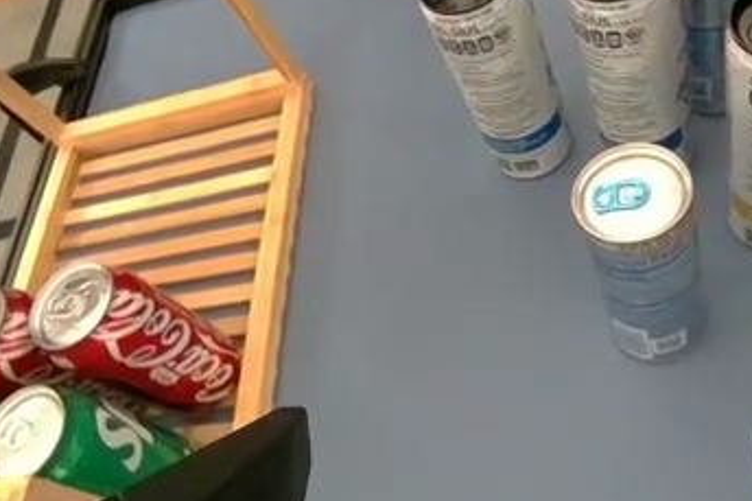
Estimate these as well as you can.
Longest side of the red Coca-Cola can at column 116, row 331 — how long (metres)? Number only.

0.125

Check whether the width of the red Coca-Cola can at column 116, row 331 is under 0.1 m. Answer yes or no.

yes

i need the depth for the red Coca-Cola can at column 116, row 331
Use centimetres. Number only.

38.5

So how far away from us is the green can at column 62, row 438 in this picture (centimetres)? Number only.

34.9

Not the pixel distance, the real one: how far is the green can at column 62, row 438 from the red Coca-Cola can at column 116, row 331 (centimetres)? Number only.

6.4

